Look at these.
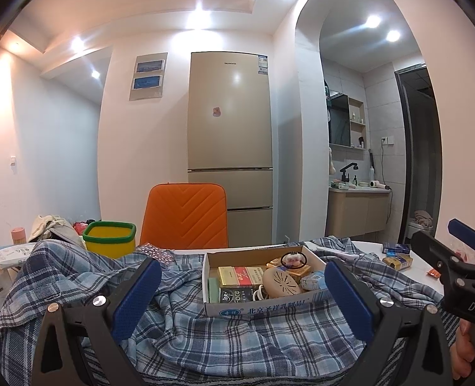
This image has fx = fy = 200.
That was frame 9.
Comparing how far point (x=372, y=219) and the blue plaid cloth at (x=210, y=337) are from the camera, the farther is point (x=372, y=219).
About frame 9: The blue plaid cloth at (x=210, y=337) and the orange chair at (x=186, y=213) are 0.56 m apart.
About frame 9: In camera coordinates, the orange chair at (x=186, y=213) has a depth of 0.74 m.
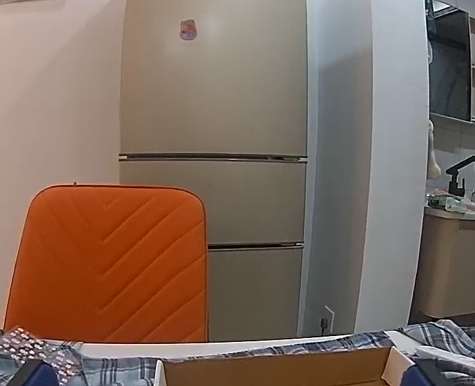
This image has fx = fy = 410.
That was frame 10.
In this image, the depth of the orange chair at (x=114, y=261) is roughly 0.65 m.
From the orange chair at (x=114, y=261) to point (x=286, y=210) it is 0.61 m.
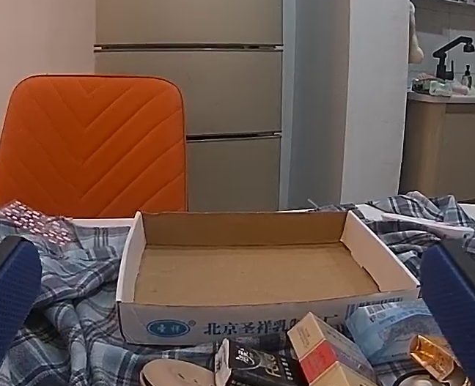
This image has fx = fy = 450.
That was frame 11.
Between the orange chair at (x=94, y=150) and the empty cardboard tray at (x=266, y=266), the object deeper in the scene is the orange chair.
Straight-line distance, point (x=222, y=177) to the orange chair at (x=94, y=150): 0.56 m.
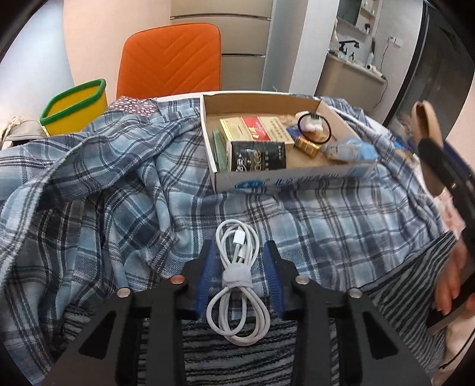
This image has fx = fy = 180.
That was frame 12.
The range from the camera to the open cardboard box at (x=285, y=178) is 0.19 m.
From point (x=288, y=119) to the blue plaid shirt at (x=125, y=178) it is 0.26 m.
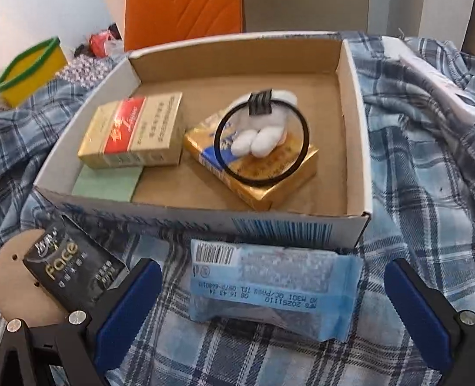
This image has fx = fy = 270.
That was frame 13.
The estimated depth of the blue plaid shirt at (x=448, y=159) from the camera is 0.15 m.
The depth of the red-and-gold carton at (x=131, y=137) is 0.19 m.
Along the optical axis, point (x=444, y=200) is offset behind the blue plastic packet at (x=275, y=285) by 0.03 m.
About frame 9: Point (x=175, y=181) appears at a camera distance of 1.61 m.
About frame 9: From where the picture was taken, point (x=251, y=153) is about 1.18 m away.
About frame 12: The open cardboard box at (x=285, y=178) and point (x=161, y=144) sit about 0.16 m from each other.
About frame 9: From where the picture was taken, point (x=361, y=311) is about 0.06 m away.
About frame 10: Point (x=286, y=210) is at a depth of 1.14 m.
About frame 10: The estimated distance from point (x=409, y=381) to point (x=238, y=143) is 1.02 m.
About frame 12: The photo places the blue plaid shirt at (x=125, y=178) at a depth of 0.17 m.
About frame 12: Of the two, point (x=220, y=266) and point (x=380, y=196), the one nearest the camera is point (x=220, y=266).
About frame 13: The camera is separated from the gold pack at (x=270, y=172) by 0.16 m.
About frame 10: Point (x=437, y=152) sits 1.82 m from the camera.
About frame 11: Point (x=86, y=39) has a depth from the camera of 1.53 m.
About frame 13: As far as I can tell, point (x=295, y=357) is 0.12 m from the camera.
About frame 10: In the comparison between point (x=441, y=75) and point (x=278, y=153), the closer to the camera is point (x=278, y=153).
